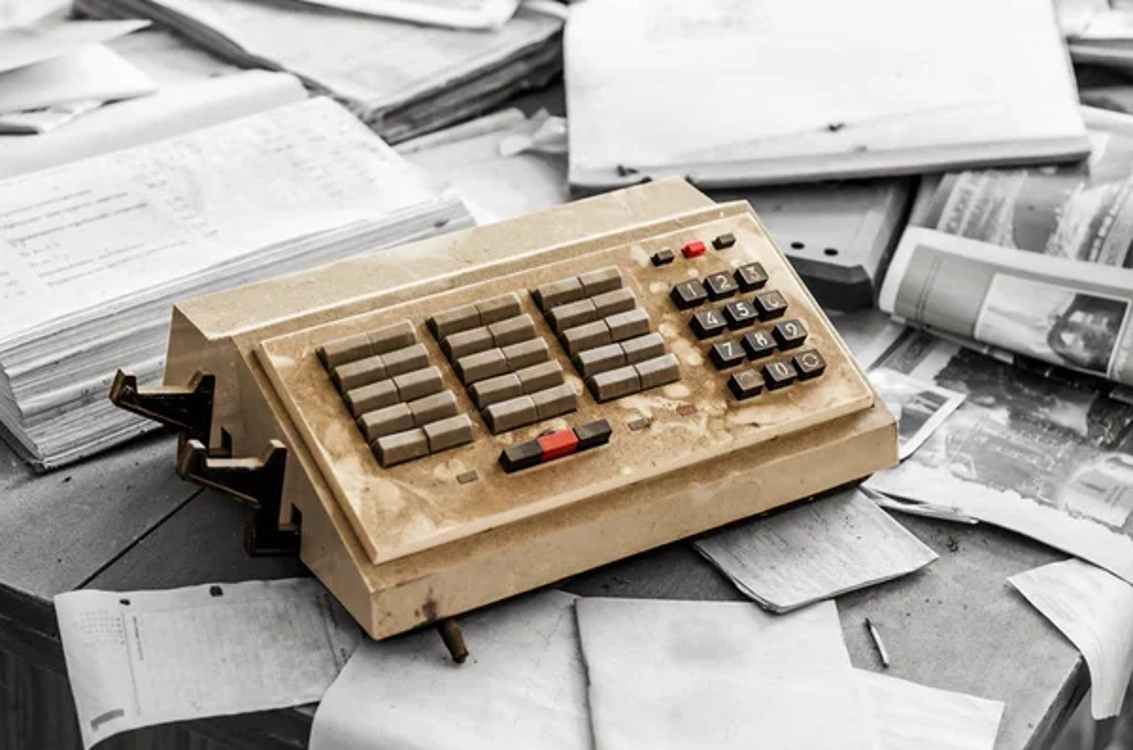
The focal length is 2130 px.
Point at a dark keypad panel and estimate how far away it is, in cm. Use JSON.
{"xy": [741, 320], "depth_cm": 99.9}
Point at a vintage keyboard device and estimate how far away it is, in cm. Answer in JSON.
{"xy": [514, 403], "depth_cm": 94.8}
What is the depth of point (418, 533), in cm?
90.7
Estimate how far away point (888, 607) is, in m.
0.966
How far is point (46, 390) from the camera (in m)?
1.045
